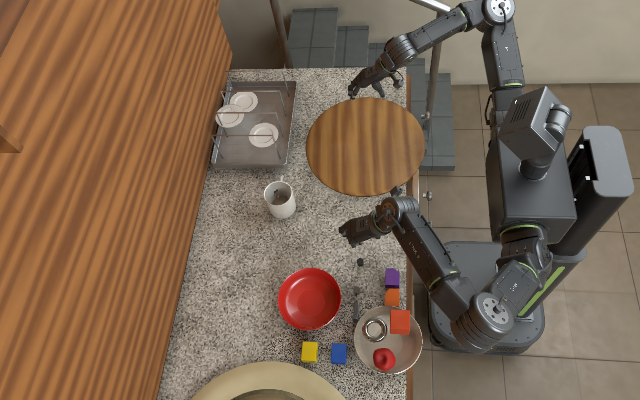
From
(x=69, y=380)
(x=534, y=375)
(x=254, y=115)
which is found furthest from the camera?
(x=534, y=375)

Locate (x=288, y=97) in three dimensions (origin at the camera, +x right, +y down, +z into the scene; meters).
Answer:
(-0.114, -0.372, 1.801)

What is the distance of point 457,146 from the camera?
8.817ft

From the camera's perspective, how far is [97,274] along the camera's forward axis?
41.84 inches

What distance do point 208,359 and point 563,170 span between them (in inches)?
41.80

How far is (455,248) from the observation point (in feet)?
7.059

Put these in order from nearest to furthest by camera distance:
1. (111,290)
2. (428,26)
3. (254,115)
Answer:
(111,290) < (428,26) < (254,115)

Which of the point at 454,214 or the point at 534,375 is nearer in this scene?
the point at 534,375

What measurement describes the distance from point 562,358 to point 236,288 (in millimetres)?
1497

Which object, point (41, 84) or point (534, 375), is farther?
point (534, 375)

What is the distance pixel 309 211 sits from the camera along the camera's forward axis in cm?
157.6

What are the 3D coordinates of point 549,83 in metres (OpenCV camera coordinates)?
(1.302, -0.661, 2.817)

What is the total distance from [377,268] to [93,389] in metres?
0.792

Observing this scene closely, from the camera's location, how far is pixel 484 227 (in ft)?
8.030

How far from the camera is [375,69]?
1.422 meters

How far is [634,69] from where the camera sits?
267.2cm

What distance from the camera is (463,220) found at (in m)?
2.478

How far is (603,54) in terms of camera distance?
2.598 m

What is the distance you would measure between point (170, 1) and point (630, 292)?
2215 millimetres

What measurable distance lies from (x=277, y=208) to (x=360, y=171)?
0.302 m

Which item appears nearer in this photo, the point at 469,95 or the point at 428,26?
the point at 428,26

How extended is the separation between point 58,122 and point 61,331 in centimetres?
39.6

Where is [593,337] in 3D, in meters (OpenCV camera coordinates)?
(1.184, 0.595, 2.151)
